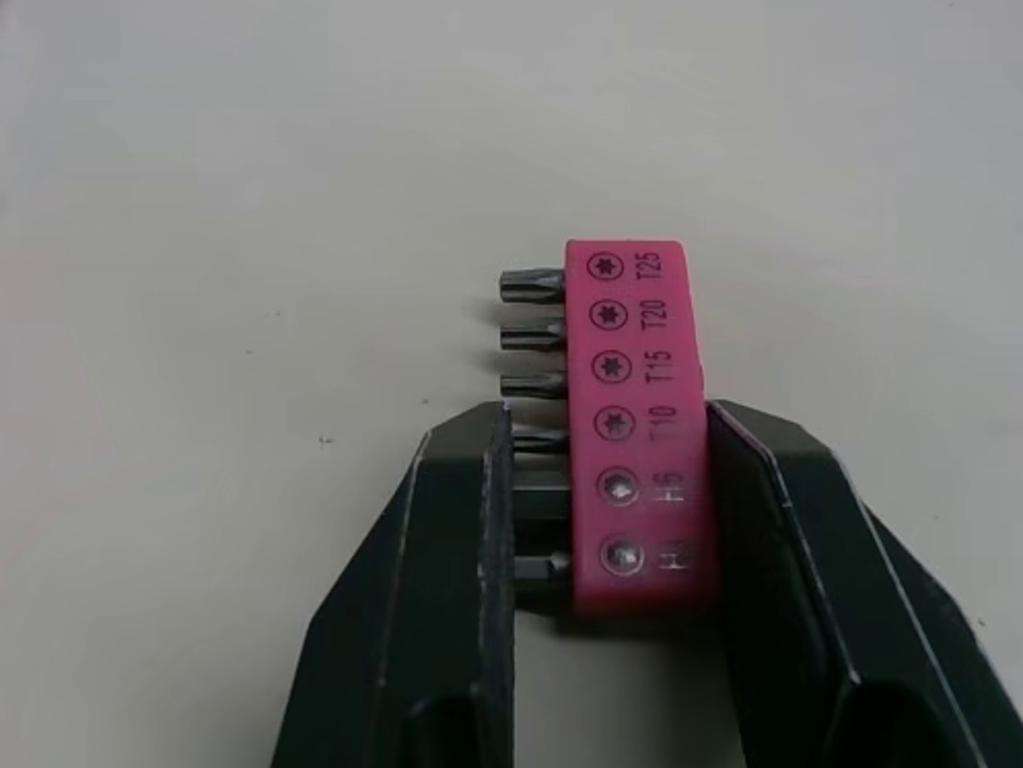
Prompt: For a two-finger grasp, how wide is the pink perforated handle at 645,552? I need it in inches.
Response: Side to side, the width of the pink perforated handle at 645,552 is about 0.6 in.

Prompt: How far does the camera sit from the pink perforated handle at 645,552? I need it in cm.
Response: The estimated depth of the pink perforated handle at 645,552 from the camera is 8.4 cm.

